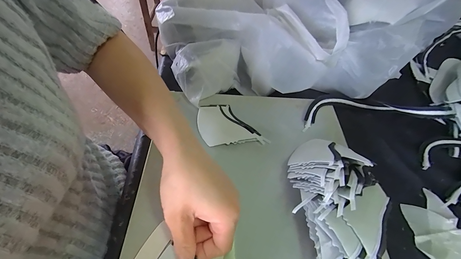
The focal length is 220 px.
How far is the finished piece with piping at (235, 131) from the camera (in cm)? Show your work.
Endpoints: (205, 143), (268, 140)
Physical size: about 9.5 cm
Apparent size = sqrt((268 - 205)^2 + (143 - 140)^2) = 63 px
Depth = focal length * physical size / apparent size = 220 * 9.5 / 63 = 33.2 cm
